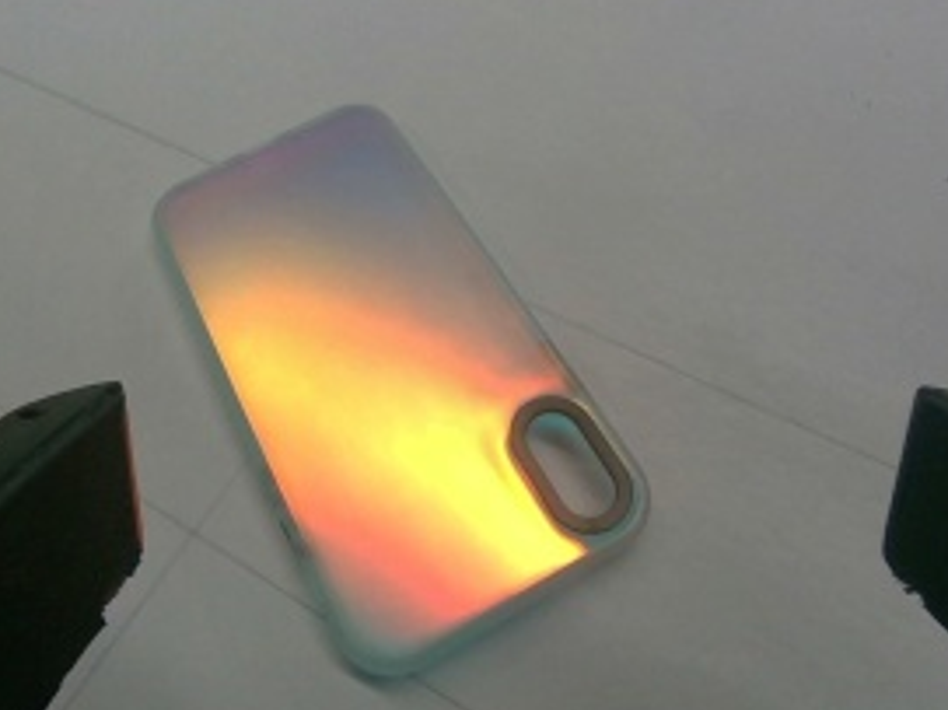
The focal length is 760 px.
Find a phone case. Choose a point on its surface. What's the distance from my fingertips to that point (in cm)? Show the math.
Where the fingertips would meet: at (499, 414), depth ≈ 11.2 cm
Phone case: at (400, 379), depth ≈ 19.3 cm
Ahead = object depth − fingertip depth = 19.3 − 11.2 = 8.1 cm
Right of the fingertips ≈ -1.9 cm
Down from the fingertips ≈ -0.4 cm
Straight-line distance = √(ahead² + right² + down²) = √(8.1² + (-1.9)² + (-0.4)²) = 8.3 cm
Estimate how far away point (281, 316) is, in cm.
20.4
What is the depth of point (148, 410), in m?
0.196
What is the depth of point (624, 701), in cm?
15.6
